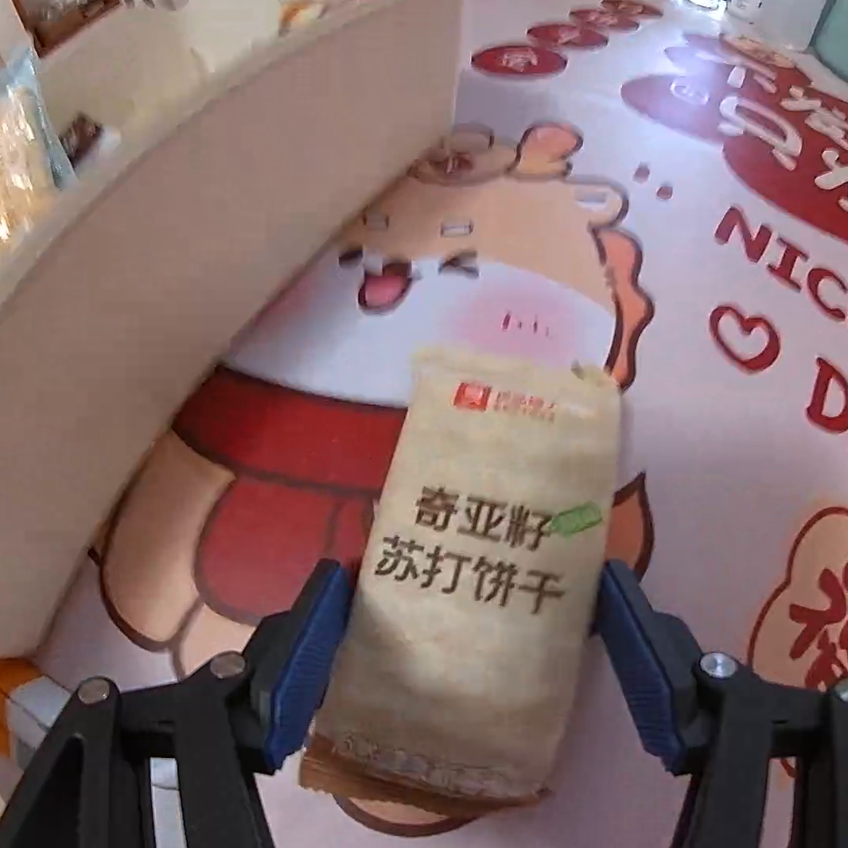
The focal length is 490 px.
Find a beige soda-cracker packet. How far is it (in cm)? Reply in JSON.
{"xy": [449, 700], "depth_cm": 10.0}
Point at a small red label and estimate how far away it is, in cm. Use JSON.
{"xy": [471, 394], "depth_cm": 12.9}
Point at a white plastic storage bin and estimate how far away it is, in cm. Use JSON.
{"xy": [254, 136], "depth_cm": 10.0}
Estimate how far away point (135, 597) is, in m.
0.12
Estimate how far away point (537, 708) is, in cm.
9.8
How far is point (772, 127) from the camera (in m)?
0.21
